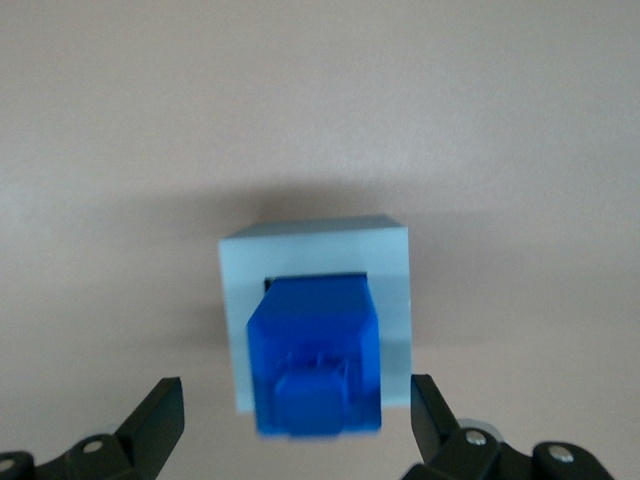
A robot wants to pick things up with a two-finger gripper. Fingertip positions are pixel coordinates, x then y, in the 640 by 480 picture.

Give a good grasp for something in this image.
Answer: [[217, 333], [412, 334]]

